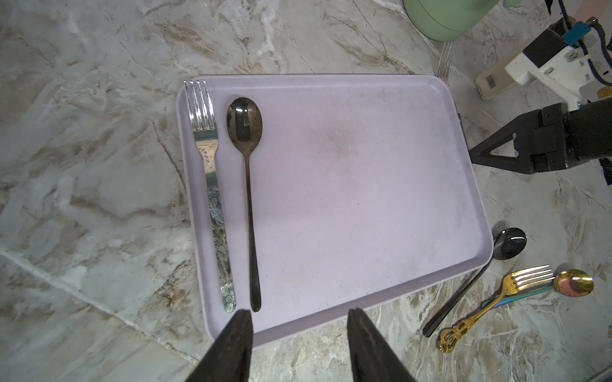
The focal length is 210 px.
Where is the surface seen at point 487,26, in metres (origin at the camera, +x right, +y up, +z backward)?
(0.340, 0.293, -0.395)

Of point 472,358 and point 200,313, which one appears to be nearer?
point 200,313

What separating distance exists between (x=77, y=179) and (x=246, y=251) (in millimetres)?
165

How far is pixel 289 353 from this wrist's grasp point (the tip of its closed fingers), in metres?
0.160

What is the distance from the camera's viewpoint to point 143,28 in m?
0.232

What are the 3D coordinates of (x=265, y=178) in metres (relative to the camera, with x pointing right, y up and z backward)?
(-0.042, 0.017, -0.236)

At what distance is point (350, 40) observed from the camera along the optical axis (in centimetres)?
30.5

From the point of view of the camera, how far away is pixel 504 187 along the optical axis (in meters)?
0.340

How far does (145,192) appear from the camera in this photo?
20.8cm

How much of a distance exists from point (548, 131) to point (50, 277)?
492 mm

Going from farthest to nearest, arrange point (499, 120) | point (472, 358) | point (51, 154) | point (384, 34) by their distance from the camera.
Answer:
1. point (499, 120)
2. point (384, 34)
3. point (472, 358)
4. point (51, 154)

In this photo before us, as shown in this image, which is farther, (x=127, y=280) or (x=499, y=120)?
(x=499, y=120)

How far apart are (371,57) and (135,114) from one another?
306 mm

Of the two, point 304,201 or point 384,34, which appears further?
point 384,34

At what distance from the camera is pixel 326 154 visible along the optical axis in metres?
0.261

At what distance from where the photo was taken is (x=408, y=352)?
254 mm

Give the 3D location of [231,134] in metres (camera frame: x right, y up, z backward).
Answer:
(-0.076, 0.060, -0.227)

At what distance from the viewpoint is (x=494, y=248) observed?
1.015ft

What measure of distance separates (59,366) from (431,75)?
525mm

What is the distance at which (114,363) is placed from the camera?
18.2 cm

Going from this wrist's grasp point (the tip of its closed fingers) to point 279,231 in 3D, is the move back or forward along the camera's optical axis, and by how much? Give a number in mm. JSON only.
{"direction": "forward", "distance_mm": 137}

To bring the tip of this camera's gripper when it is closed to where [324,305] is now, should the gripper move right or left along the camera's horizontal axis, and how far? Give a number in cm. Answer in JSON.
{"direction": "right", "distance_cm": 2.3}

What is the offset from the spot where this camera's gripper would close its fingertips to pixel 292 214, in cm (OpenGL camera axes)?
(-1.2, 3.0, -14.3)

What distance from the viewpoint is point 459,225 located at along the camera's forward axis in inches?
11.84

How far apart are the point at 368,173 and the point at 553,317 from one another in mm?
367

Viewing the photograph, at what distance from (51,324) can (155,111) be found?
0.195m

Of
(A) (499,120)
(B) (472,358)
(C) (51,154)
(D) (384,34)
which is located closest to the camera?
(C) (51,154)
